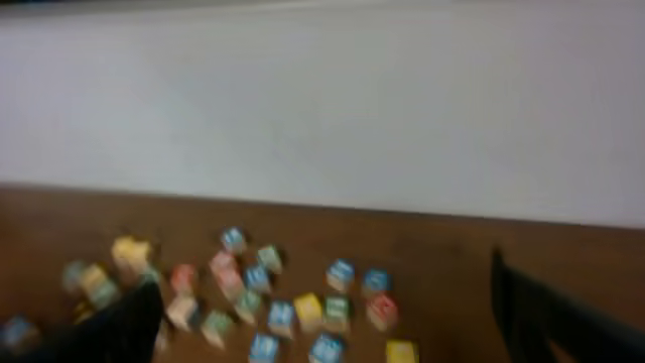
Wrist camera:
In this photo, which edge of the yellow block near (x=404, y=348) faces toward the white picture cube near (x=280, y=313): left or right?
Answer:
Left.
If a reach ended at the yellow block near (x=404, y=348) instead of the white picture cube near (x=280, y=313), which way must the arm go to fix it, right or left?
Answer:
Left.
